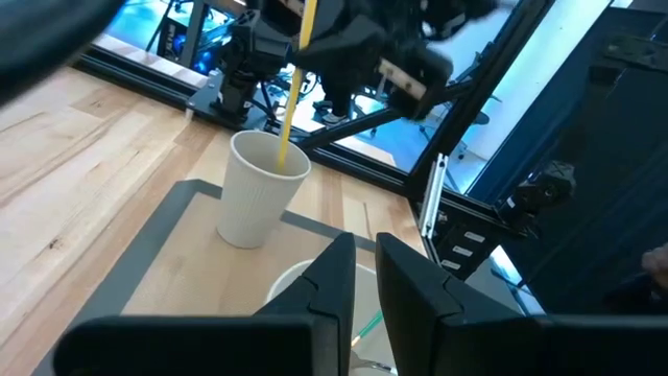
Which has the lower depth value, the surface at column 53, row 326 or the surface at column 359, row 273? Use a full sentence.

Depth-wise, of the surface at column 53, row 326 and the surface at column 359, row 273, the nearer is the surface at column 53, row 326.

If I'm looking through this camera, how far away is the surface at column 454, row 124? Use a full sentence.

From where the picture was taken, the surface at column 454, row 124 is about 584mm away.

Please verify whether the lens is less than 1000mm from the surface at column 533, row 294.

No.

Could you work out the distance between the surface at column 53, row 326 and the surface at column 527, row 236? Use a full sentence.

The Euclidean distance from the surface at column 53, row 326 to the surface at column 527, row 236 measures 785mm.

